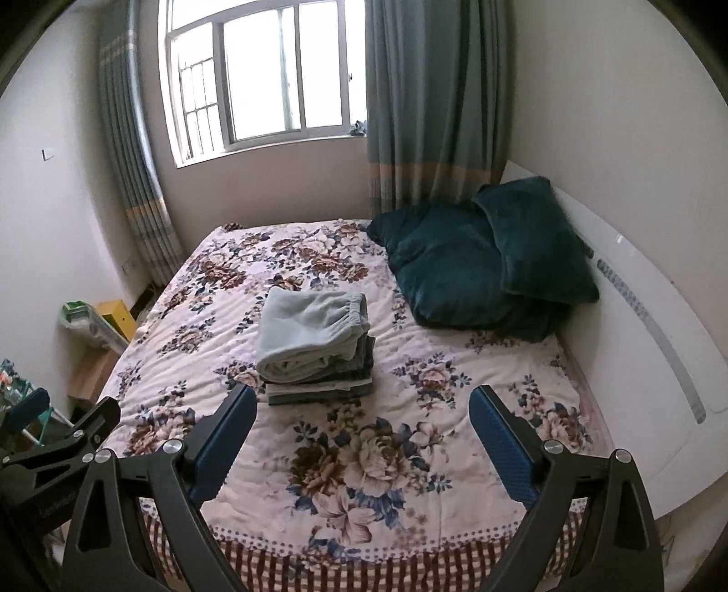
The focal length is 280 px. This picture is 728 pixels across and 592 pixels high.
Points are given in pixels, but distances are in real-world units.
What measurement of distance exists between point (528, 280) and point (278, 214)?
1.808 m

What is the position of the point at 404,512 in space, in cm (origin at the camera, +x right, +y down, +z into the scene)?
(10.9, 52.8, 56.7)

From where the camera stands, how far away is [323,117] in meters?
1.645

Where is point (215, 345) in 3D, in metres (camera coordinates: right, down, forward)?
(-0.601, 0.151, 1.009)

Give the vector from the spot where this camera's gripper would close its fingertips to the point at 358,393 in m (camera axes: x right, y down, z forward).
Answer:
(-0.013, 0.231, 0.714)

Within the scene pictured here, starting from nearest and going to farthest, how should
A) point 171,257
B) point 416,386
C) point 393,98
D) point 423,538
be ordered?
point 423,538 < point 416,386 < point 393,98 < point 171,257

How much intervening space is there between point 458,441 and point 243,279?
1248 mm

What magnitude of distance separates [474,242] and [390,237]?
490mm

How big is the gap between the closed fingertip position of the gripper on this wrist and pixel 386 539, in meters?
0.664

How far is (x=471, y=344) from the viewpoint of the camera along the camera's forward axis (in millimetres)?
1001

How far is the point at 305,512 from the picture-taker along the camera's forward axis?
1.852 feet

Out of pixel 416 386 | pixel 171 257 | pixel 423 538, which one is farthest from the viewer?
pixel 171 257

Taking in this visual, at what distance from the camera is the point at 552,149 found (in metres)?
1.040

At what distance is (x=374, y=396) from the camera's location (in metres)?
0.852

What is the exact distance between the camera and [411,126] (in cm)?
147.3

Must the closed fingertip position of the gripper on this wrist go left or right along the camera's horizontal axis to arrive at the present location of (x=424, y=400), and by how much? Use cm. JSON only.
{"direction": "right", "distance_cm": 19.7}

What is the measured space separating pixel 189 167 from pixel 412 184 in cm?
175.1

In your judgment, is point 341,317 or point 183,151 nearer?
point 341,317

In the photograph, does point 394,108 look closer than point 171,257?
Yes

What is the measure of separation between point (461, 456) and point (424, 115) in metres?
1.809

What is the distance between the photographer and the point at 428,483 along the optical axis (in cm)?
62.3

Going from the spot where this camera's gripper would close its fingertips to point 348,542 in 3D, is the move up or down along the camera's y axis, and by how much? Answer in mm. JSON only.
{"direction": "down", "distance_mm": 548}

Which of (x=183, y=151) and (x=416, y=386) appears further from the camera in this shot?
(x=183, y=151)

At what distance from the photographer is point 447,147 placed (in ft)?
5.060

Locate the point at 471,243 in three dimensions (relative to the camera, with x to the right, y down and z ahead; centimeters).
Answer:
(46.5, -27.9, 109.1)

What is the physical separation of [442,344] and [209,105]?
2.434 meters

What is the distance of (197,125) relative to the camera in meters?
1.637
